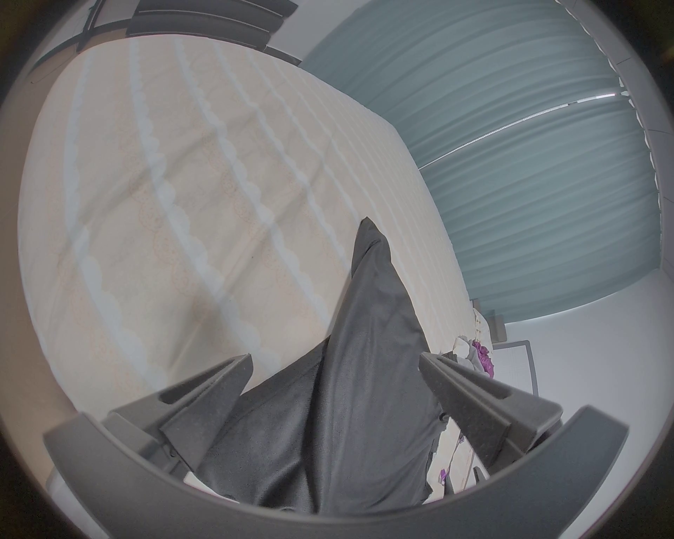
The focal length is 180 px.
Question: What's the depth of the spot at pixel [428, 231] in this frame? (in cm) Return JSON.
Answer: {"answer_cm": 66.2}

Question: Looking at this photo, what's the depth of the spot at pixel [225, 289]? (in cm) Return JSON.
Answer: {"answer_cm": 12.9}

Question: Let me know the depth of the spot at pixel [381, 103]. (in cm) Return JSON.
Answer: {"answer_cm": 114.8}

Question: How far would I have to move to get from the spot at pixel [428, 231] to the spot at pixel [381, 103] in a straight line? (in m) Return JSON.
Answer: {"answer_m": 1.308}

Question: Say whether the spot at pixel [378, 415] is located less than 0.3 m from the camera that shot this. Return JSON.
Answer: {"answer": true}

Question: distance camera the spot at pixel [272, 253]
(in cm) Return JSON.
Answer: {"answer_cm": 16.8}

